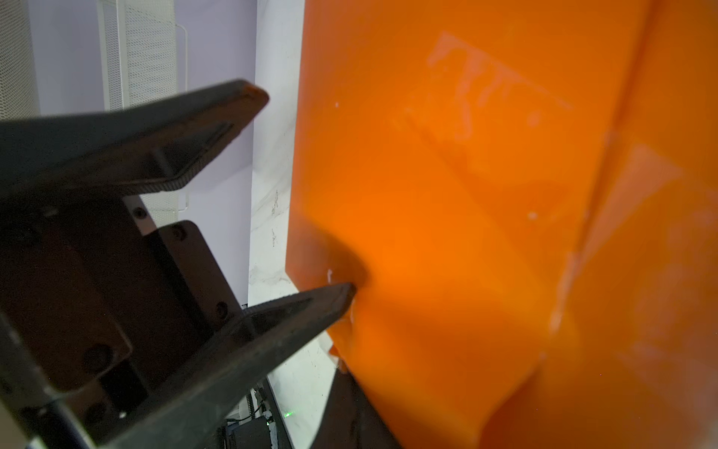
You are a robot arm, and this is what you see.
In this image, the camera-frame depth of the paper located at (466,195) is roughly 0.051 metres.
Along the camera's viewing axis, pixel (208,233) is 0.580 metres out.
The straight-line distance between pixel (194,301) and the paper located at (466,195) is 0.119 metres.
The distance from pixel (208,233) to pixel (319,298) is 0.590 metres.
